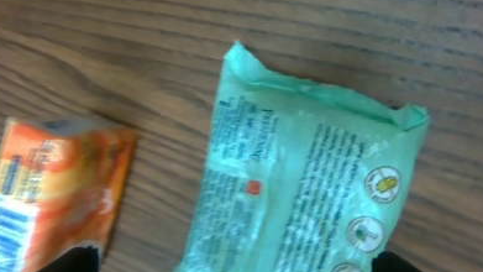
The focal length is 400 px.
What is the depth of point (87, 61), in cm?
18.6
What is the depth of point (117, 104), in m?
0.184
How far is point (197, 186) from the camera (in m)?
0.177
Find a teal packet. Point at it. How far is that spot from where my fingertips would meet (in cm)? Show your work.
Where the fingertips would meet: pixel (235, 270), depth ≈ 9.5 cm
Teal packet: pixel (311, 155), depth ≈ 14.1 cm
Ahead = object depth - fingertip depth = 14.1 - 9.5 = 4.6 cm
Right of the fingertips ≈ 2.7 cm
Down from the fingertips ≈ -2.4 cm
Distance = √(ahead² + right² + down²) = √(4.6² + 2.7² + (-2.4)²) = 5.8 cm
